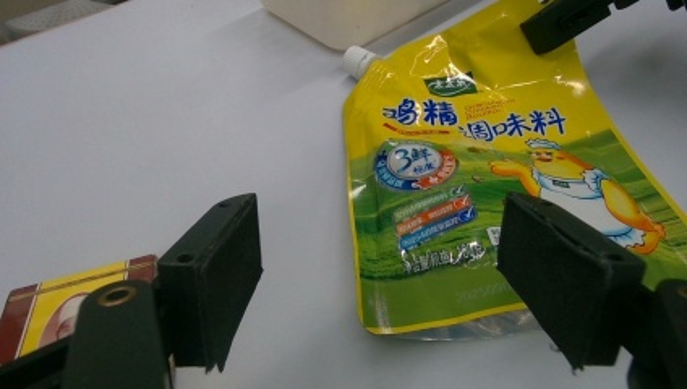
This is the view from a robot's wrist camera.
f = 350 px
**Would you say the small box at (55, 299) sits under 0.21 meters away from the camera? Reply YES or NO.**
YES

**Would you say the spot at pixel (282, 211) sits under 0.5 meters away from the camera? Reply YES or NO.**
YES

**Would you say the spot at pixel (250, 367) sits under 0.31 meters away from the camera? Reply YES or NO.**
YES

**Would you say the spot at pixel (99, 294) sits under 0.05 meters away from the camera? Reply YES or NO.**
NO

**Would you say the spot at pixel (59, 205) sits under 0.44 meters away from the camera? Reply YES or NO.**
YES

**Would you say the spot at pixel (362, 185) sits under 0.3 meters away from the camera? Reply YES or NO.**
YES

